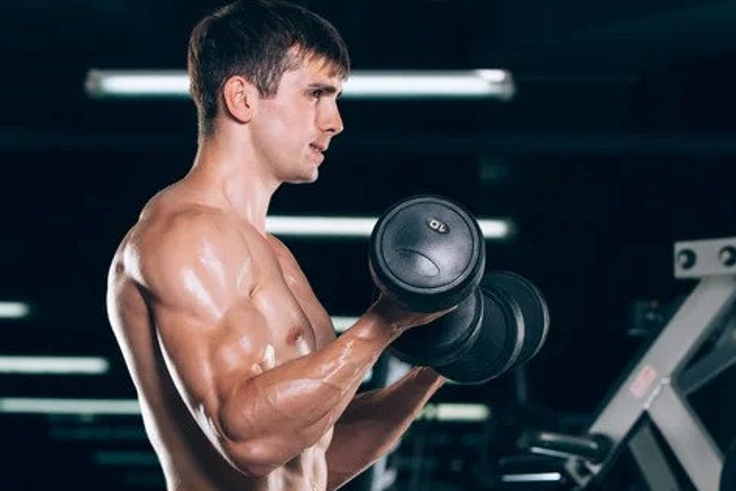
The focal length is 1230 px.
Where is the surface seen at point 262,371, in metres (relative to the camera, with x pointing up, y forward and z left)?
(-0.16, 1.56, 0.13)

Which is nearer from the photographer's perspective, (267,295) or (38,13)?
(267,295)

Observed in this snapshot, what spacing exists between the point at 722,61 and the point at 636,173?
1581 millimetres

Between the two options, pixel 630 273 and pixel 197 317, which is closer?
pixel 197 317

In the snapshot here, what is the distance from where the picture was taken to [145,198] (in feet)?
26.1

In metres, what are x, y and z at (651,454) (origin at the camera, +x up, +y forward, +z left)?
(-0.68, 4.02, -0.93)

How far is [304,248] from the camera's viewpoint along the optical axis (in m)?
8.77

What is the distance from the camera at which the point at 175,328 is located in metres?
1.58

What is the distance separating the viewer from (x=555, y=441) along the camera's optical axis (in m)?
3.79

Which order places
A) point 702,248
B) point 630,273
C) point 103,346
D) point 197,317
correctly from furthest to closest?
1. point 103,346
2. point 630,273
3. point 702,248
4. point 197,317

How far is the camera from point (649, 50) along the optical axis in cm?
523

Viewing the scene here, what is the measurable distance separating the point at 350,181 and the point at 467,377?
5.55 meters

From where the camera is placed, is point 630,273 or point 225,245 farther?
point 630,273

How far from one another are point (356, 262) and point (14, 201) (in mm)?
2533

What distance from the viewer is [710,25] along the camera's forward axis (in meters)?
4.86

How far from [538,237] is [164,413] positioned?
22.9 ft

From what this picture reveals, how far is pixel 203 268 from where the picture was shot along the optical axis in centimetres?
160

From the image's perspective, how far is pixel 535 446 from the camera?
3.77 meters

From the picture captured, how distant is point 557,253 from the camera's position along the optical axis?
29.4ft

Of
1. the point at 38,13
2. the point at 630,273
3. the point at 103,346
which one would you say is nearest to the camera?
the point at 38,13

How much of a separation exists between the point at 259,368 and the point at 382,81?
314 cm

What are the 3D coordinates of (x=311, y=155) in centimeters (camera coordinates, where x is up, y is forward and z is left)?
(14, 185, 9)

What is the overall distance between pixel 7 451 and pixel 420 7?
7392mm
